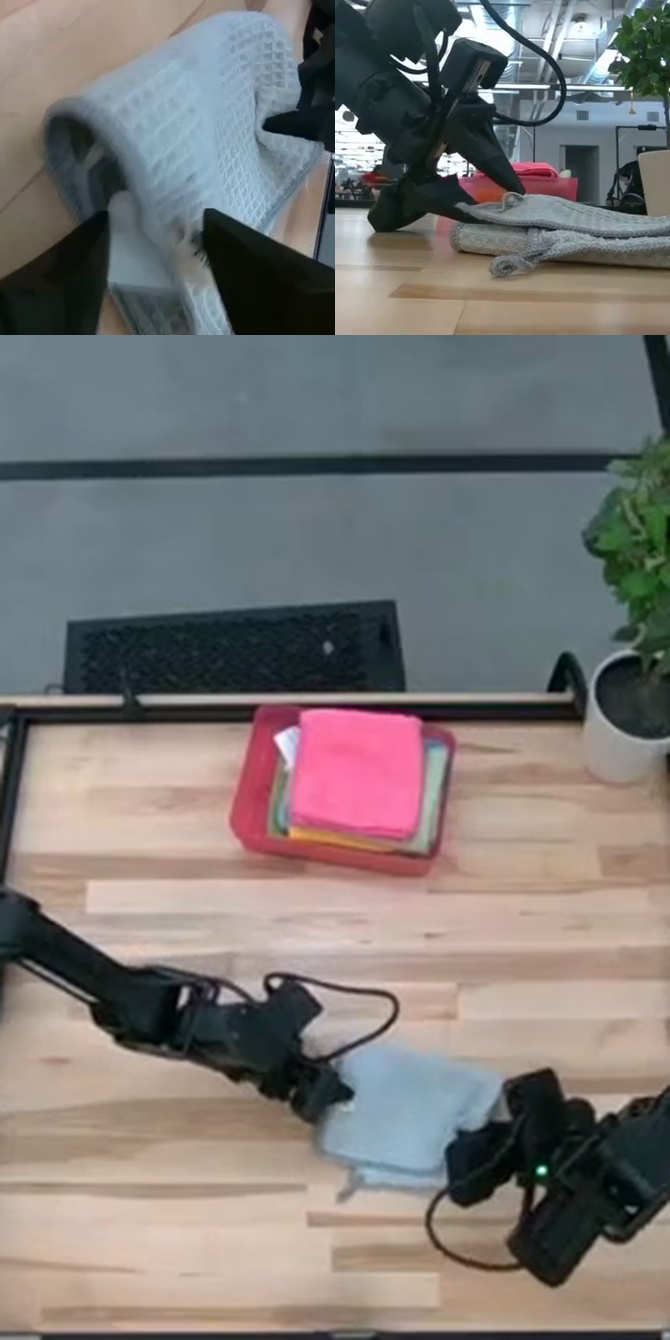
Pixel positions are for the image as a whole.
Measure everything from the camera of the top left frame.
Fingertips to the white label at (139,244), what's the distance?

approx. 1.4cm

